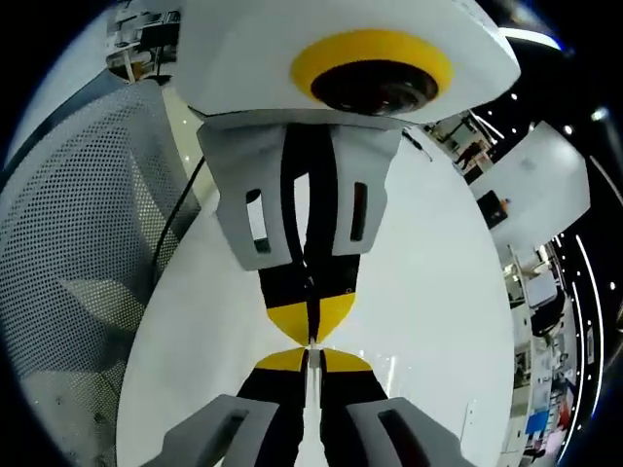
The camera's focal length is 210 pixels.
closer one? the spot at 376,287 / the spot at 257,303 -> The spot at 257,303, I think.
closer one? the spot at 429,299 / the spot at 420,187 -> The spot at 429,299, I think.
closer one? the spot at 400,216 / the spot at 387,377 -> The spot at 387,377, I think.
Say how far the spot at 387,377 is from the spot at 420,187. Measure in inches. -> Close to 21.2 inches.
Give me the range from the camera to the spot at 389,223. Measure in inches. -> Around 14.6 inches.
